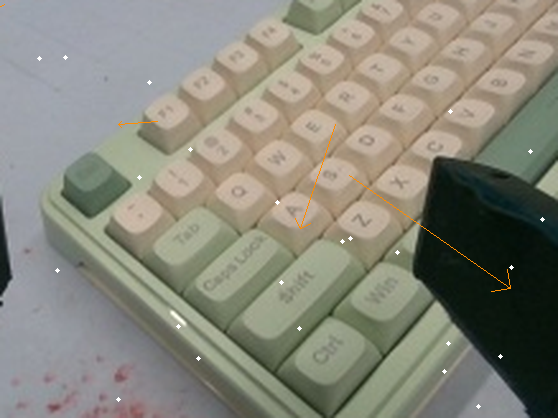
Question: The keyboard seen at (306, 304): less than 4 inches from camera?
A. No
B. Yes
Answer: A.

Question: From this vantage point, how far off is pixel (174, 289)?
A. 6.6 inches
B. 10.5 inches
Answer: A.

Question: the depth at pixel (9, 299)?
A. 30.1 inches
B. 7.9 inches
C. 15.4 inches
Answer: B.

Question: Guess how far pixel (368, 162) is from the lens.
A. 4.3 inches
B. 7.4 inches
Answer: B.

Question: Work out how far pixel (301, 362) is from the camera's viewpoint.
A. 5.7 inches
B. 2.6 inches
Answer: A.

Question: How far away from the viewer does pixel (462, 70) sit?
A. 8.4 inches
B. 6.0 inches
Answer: A.

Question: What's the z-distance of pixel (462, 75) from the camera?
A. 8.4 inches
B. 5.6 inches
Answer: A.

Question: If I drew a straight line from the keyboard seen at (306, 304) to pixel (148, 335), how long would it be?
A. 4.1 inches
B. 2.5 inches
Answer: B.

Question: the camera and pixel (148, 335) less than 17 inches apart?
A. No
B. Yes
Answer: B.

